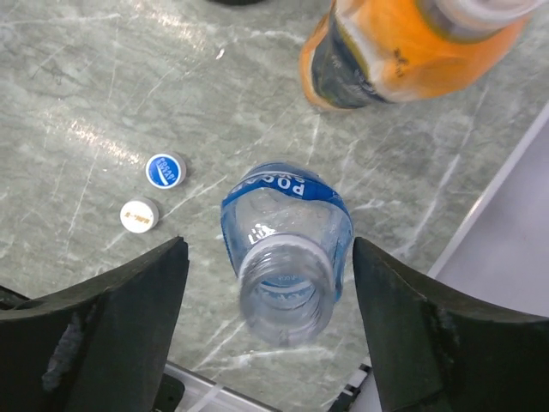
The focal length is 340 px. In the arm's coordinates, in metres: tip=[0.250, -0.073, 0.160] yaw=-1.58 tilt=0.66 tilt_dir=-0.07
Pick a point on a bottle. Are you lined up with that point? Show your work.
Bottle: pixel (286, 225)
Going straight down, the gripper lands at: (268, 246)
Offset right in the image: about 0.006 m
Offset up in the image: about 0.017 m
Image right, in the arm's axes = (cos(yaw), sin(yaw)) = (cos(-1.58), sin(-1.58)) = (-0.009, -1.000)
Image up, in the arm's axes = (-sin(yaw), cos(yaw)) = (1.000, -0.009)
Move = offset right * image right + offset up * image up = 0.006 * (-0.009, -1.000) + 0.017 * (1.000, -0.009) = (0.017, -0.006) m
Target = tip + move = (0.250, -0.073) + (0.017, -0.006) = (0.267, -0.079) m
Length of the move = sqrt(0.017^2 + (-0.006)^2) = 0.018 m
Lined up (within 0.02 m)? 0.018 < 0.02, so yes
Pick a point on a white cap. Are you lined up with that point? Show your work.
White cap: pixel (140, 214)
Going straight down, the gripper lands at: (268, 246)
Offset right in the image: about -0.112 m
Offset up in the image: about -0.020 m, ignoring height (the point only appears above the landing spot because of the viewpoint)
Image right, in the arm's axes = (cos(yaw), sin(yaw)) = (cos(-1.58), sin(-1.58)) = (-0.009, -1.000)
Image up, in the arm's axes = (-sin(yaw), cos(yaw)) = (1.000, -0.009)
Move = offset right * image right + offset up * image up = -0.112 * (-0.009, -1.000) + (-0.020) * (1.000, -0.009) = (-0.019, 0.112) m
Target = tip + move = (0.250, -0.073) + (-0.019, 0.112) = (0.231, 0.039) m
Length of the move = sqrt((-0.019)^2 + 0.112^2) = 0.114 m
Lined up (within 0.02 m)? 0.114 >= 0.02, so no
